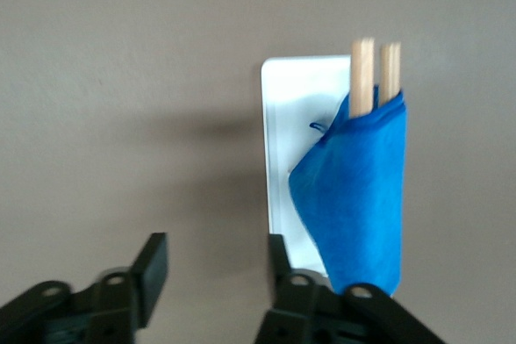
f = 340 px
By how much, and which way, is the cloth at <347, 182> off to the side of the gripper (centimetres)?
=> Right 8.7 cm
Teleop check — nudging the hand 10 cm forward, would it still be short of the cloth at <347, 182>?
=> No
Which direction, up or down in its own view, must the hand go to point right at the cloth at <347, 182>?
=> Up
